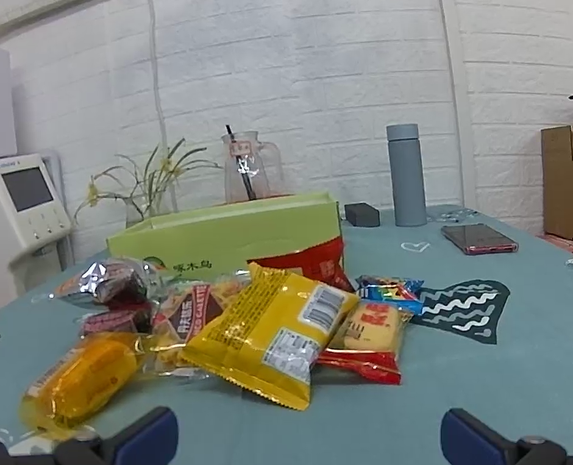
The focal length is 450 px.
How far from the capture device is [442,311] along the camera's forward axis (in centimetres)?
39.1

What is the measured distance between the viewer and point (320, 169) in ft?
3.353

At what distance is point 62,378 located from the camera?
27.7 centimetres

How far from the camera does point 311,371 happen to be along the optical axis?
1.029 ft

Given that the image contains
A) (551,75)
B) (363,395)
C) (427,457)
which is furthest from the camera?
(551,75)

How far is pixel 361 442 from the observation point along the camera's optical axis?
22.6cm

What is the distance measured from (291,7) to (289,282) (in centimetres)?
83.6

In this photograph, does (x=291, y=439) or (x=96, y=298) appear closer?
(x=291, y=439)

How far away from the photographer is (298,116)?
1004 mm

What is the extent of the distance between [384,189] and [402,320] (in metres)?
0.705

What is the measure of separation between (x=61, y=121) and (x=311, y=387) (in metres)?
1.021

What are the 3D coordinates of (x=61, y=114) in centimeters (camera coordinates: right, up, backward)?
(-56.7, 31.4, -102.6)

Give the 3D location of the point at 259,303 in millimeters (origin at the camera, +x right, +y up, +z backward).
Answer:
(-19, -50, -322)

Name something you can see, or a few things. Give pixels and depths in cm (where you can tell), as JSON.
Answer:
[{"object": "phone", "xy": [479, 238], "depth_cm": 61.3}, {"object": "glass jug", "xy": [250, 170]}, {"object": "open green box", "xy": [229, 234], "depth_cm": 52.0}, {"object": "grey flask", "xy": [406, 176], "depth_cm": 79.6}, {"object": "clear yellow packet", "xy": [83, 380]}, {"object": "large yellow bag", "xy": [278, 337], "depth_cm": 30.0}]

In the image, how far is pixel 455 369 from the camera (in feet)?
0.940

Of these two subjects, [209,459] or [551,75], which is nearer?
[209,459]

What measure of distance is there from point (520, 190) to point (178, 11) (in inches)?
36.18

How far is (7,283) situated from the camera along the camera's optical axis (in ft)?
2.809
